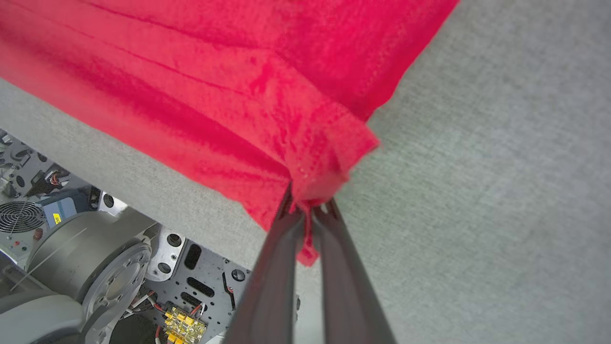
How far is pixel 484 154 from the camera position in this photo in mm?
95

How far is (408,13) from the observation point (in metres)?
0.08

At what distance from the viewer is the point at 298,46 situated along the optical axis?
0.09 meters

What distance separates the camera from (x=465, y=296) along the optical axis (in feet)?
0.39

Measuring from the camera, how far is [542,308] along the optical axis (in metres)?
0.12

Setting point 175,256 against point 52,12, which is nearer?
point 52,12

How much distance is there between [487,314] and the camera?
122 mm

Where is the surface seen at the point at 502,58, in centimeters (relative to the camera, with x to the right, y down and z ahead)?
(7.4, -4.1, 8.3)

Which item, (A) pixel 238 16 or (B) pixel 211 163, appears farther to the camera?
(B) pixel 211 163

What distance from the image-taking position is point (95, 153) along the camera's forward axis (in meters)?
0.14

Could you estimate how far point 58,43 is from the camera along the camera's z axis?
110 mm

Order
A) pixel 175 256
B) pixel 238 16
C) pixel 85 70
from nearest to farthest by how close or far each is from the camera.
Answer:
pixel 238 16, pixel 85 70, pixel 175 256

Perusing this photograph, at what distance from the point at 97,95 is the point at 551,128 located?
206mm

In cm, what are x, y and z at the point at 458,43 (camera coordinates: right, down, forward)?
(5.7, -4.6, 8.3)

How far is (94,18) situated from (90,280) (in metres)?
0.33

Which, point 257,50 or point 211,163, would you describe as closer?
point 257,50

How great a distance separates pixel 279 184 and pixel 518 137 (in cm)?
10.3

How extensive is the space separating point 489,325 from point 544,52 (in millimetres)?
139

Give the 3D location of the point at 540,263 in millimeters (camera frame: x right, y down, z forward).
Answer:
(114, 46, 105)

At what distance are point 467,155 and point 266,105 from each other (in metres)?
0.09

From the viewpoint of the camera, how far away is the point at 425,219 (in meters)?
0.11

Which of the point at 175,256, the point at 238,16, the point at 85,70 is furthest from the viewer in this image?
the point at 175,256

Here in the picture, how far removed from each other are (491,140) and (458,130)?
0.01m
